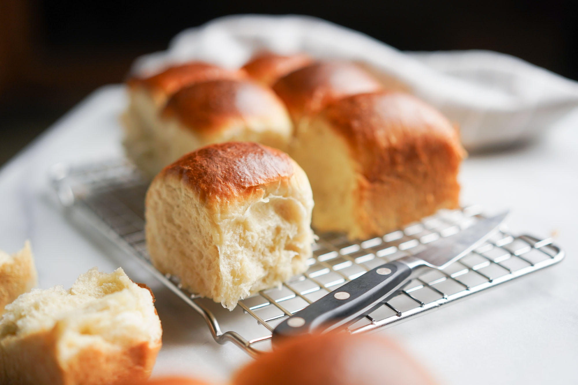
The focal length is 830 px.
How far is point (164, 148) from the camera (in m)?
0.584
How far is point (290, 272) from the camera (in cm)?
45.4
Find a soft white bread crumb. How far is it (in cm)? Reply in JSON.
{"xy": [230, 221], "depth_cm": 42.2}
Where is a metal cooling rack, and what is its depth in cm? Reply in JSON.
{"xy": [328, 262], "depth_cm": 49.5}
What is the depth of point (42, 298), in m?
0.387
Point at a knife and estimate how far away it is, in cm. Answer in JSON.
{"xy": [383, 282], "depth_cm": 41.1}
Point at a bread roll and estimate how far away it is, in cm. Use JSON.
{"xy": [378, 163], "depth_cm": 51.0}
